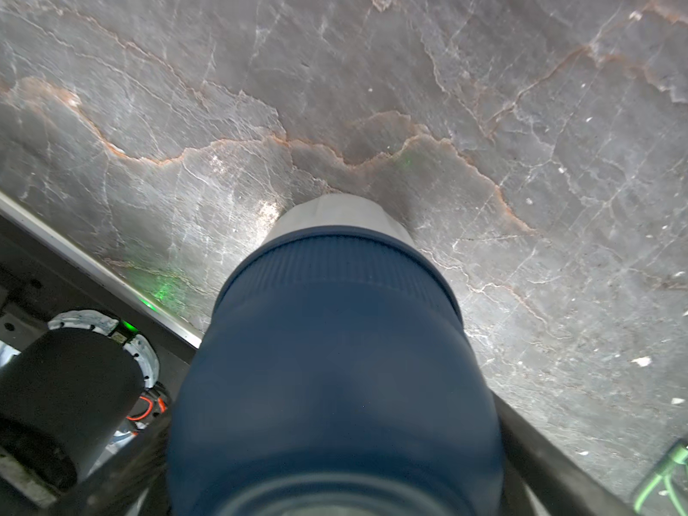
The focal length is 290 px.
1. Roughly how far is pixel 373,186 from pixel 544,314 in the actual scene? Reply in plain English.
Looks like 0.130 metres.
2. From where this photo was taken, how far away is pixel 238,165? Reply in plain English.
Roughly 0.141 metres.
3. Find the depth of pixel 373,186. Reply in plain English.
Approximately 0.146 metres.
